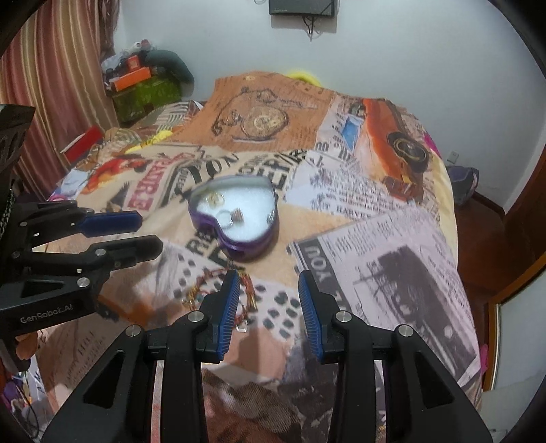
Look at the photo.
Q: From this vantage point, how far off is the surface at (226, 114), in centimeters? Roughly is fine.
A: It's 54 centimeters away.
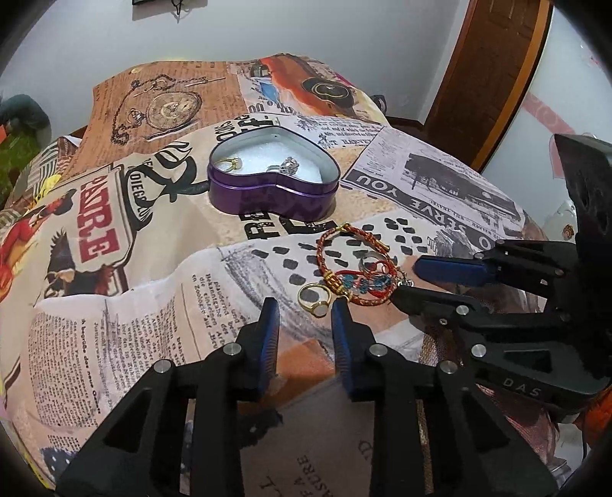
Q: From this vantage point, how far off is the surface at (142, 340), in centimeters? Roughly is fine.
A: It's 11 centimeters away.
